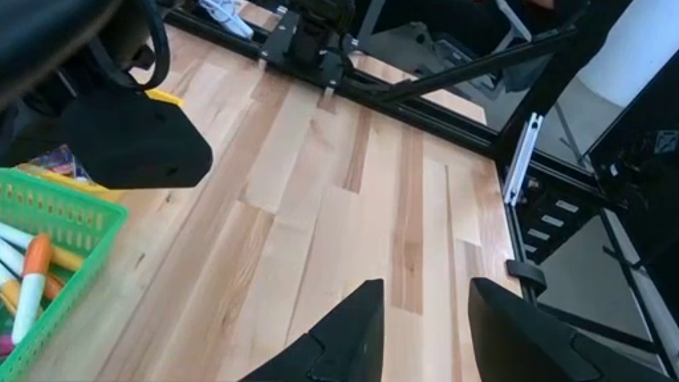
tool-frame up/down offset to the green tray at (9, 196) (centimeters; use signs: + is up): -3.3
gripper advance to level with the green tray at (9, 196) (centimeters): 21.0
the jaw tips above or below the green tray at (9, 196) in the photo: below
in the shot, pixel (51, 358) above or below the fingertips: below
